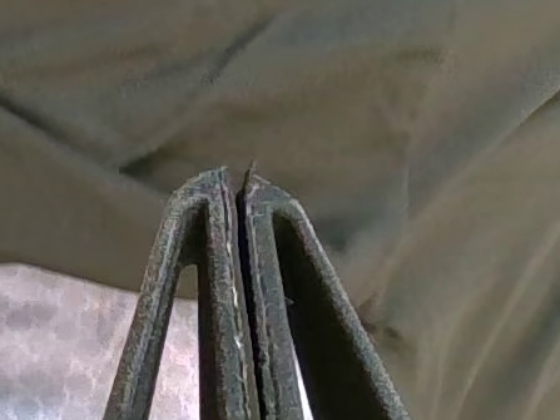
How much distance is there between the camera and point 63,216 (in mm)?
188

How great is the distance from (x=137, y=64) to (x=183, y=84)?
1.4 cm

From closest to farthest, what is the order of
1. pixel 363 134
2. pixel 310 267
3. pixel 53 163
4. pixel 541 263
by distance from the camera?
pixel 310 267 → pixel 53 163 → pixel 363 134 → pixel 541 263

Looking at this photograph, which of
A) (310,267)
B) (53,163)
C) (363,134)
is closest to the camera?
(310,267)

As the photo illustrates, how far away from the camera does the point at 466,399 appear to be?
31.7cm

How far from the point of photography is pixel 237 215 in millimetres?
112

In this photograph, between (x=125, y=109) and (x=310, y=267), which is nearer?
(x=310, y=267)

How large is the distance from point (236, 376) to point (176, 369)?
0.138 m

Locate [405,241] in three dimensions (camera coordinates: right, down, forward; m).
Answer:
(0.039, 0.010, 0.266)

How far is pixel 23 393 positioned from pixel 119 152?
66 millimetres

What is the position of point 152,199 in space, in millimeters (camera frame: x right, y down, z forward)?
(-32, -3, 198)

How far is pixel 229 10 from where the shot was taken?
21.9cm

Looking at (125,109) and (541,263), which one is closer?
(125,109)

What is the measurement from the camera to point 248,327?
9.4 cm

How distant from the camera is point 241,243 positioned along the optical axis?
4.18 inches

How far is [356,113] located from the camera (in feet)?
0.816

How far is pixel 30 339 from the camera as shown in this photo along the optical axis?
20.2 cm

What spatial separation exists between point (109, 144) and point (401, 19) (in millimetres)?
102

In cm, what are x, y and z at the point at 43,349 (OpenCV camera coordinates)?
(-6.1, 3.6, 20.3)

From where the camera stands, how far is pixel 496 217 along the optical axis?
1.035 feet

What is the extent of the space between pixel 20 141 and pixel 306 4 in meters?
0.094

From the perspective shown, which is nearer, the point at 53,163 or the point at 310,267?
the point at 310,267
